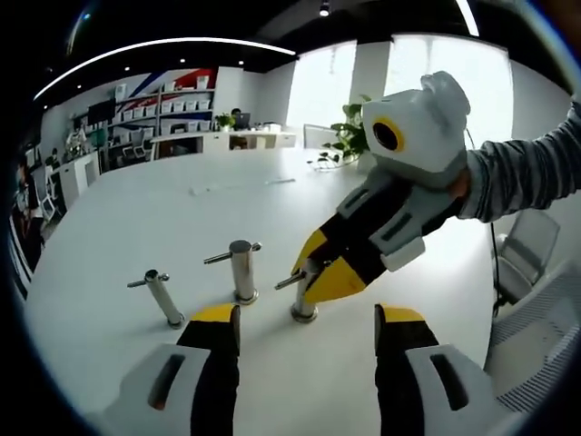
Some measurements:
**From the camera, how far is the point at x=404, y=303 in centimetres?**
20 centimeters

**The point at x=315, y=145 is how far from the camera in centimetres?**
166 centimeters

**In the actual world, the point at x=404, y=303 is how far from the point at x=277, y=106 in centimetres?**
518 centimeters

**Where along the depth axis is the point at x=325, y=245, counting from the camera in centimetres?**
16 centimeters

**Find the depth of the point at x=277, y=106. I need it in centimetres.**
429 centimeters

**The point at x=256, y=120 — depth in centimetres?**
507 centimeters

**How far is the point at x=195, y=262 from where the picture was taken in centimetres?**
21 centimeters

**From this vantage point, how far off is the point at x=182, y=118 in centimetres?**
365 centimeters

